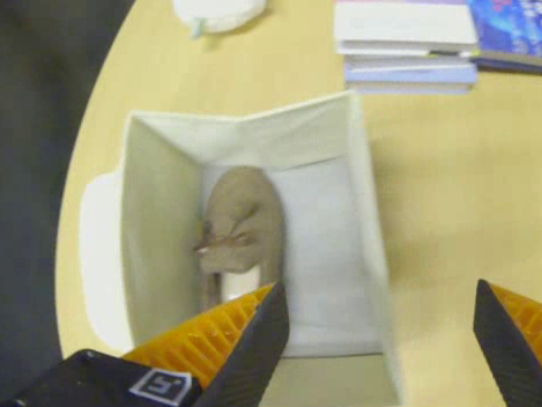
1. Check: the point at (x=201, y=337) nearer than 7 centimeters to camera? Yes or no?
No.
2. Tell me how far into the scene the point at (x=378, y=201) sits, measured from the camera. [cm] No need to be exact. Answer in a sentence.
It's about 40 centimeters away.
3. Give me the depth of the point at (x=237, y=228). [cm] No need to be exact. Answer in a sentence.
The point at (x=237, y=228) sits about 39 centimeters away.
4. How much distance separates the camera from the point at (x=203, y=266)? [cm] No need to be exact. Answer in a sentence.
That's 39 centimeters.
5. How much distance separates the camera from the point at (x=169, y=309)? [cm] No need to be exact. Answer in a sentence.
Its depth is about 35 centimeters.
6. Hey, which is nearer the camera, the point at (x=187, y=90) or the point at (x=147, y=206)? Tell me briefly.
Going with the point at (x=147, y=206).
